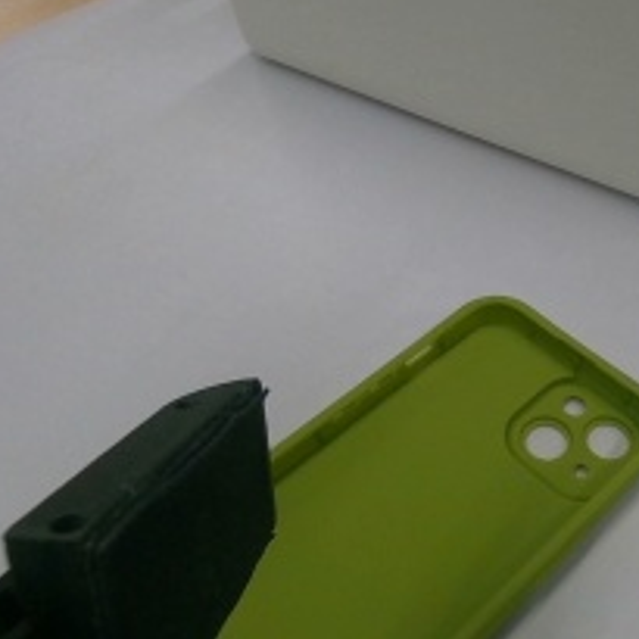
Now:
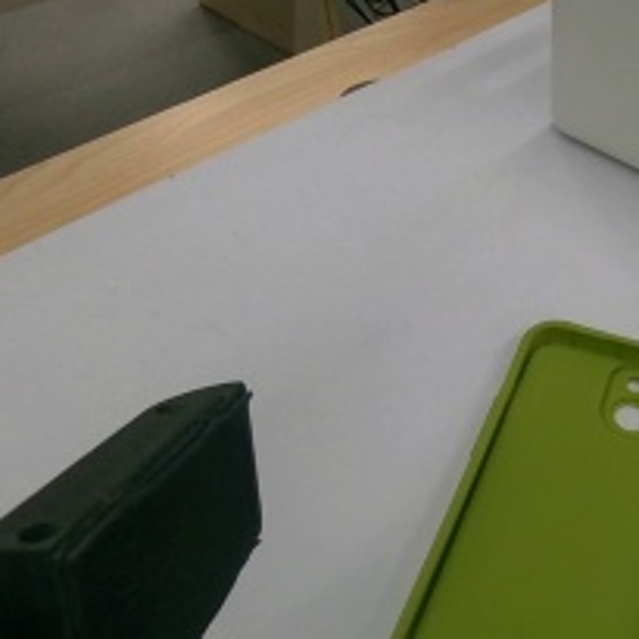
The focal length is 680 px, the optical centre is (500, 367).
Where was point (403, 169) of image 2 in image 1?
[64, 115]
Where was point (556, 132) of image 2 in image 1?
[255, 57]
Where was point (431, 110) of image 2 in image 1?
[111, 46]
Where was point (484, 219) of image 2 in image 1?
[154, 161]
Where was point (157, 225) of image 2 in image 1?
out of view
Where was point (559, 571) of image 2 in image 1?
hidden
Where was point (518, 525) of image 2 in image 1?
hidden
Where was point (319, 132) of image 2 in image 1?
out of view
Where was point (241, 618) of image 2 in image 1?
out of view
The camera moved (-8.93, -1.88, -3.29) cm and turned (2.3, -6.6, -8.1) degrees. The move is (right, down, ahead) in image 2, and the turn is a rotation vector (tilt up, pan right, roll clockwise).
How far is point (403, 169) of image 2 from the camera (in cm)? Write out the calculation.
Same point in image 1: (64, 115)
Lens distortion: small
Without the rotation = (64, 115) rotated by (-2.3, 6.6, 8.1) degrees = (207, 111)
Shift in x = 207 − 403 = -196 px
Pixels from centre = 207 − 500 = -293 px
Depth = (focal length × move right − pixels from centre × move ahead) / shift = (680 × (-8.93) − (-293) × (-3.29)) / (-196) = (-6072.4 − 963.97) / (-196) = -7036.37 / (-196) = 35.9 cm
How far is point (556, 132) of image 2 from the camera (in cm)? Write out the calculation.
Same point in image 1: (255, 57)
Lens distortion: small
Without the rotation = (255, 57) rotated by (-2.3, 6.6, 8.1) degrees = (385, 74)
Shift in x = 385 − 556 = -171 px
Pixels from centre = 385 − 500 = -115 px
Depth = (focal length × move right − pixels from centre × move ahead) / shift = (680 × (-8.93) − (-115) × (-3.29)) / (-171) = (-6072.4 − 378.35) / (-171) = -6450.75 / (-171) = 37.7 cm
